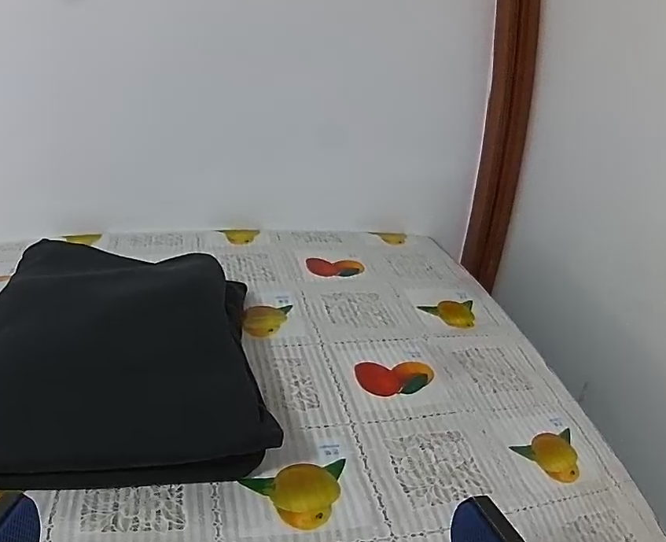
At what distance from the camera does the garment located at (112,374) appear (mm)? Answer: 351 mm
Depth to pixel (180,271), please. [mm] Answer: 512 mm
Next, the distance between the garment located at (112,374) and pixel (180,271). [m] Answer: 0.181 m
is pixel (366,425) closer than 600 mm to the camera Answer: yes
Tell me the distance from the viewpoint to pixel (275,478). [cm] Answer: 34.4 cm
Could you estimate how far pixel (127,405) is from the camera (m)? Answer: 0.328 m
